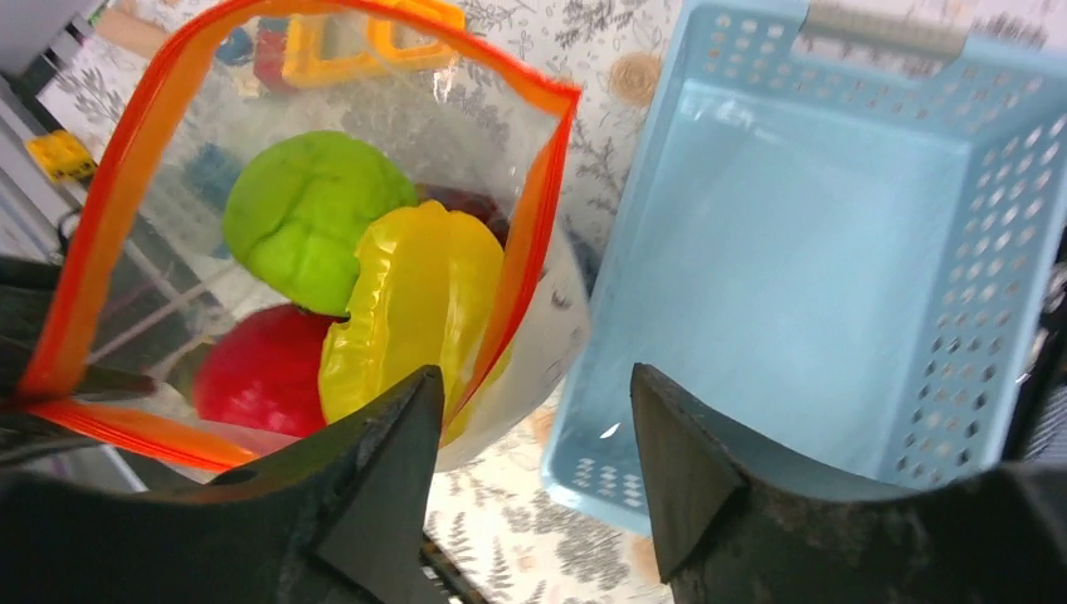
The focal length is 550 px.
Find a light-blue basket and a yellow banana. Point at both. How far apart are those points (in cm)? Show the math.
Light-blue basket: at (805, 227), depth ≈ 36.1 cm
Yellow banana: at (417, 303), depth ≈ 17.5 cm
Difference in the image plane ≈ 22.3 cm
Depth difference = 36.1 − 17.5 = 18.6 cm
Straight-line distance = √(difference in the image plane² + depth difference²) = √(22.3² + 18.6²) = 29.0 cm
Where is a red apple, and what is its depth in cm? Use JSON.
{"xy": [257, 370], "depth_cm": 20.2}
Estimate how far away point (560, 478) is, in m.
0.293
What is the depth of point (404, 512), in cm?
10.7
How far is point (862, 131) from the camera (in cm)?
36.1
